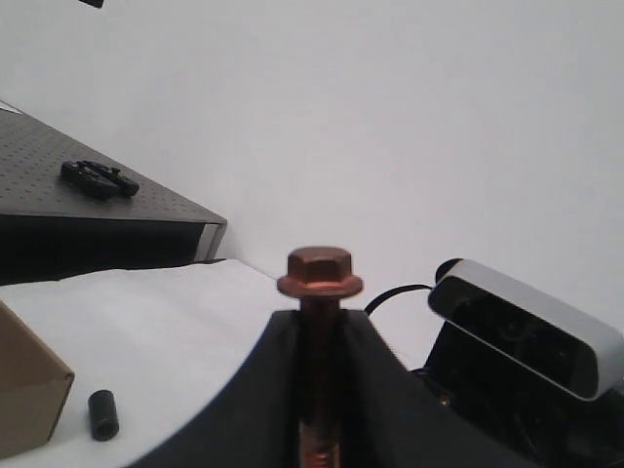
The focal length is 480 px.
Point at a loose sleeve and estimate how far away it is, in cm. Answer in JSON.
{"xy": [103, 414], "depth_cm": 33.9}
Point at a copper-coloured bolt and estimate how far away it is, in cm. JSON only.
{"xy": [319, 274], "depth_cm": 11.1}
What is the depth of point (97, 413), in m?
0.338
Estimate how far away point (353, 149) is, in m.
0.809
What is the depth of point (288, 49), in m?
0.860
